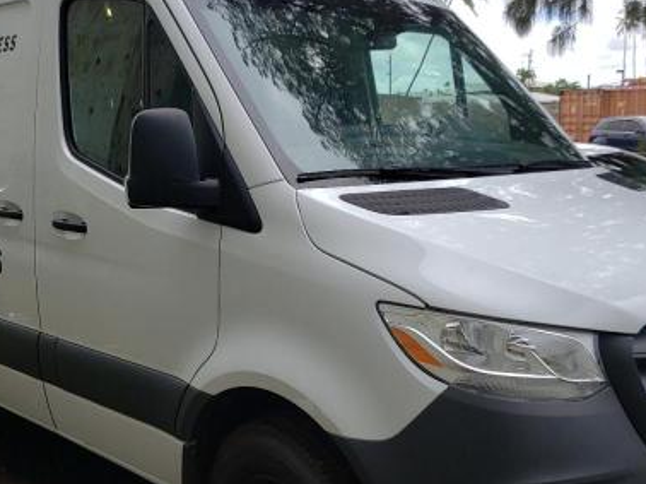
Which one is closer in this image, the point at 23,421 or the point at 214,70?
the point at 214,70

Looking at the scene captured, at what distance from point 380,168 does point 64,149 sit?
1.31m

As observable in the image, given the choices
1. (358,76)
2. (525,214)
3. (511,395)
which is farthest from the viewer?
(358,76)

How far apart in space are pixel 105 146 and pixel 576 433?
6.63 feet

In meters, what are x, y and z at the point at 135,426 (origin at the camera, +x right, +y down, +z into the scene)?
(-0.67, 0.66, 3.21)

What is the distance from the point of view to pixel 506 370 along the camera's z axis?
2.27 meters

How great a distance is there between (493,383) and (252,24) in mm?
1539

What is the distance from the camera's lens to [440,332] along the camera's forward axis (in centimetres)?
232

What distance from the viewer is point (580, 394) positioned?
7.40 ft

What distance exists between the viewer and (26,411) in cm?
392

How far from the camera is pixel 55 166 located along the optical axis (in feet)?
11.6

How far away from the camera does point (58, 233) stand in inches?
137

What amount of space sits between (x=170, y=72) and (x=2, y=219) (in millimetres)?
1208

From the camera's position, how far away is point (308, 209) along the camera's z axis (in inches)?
103

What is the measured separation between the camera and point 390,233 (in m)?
2.47

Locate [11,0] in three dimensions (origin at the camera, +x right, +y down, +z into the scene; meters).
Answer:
(-1.33, -1.02, 3.90)

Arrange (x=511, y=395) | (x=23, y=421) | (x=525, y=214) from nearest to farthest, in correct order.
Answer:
(x=511, y=395), (x=525, y=214), (x=23, y=421)

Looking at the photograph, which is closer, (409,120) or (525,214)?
(525,214)

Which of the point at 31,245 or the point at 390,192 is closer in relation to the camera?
the point at 390,192

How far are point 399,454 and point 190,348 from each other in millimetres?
894

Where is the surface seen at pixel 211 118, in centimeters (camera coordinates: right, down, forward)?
(-35, -38, 287)

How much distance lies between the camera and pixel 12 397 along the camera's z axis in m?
4.00

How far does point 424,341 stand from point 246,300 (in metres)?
0.65
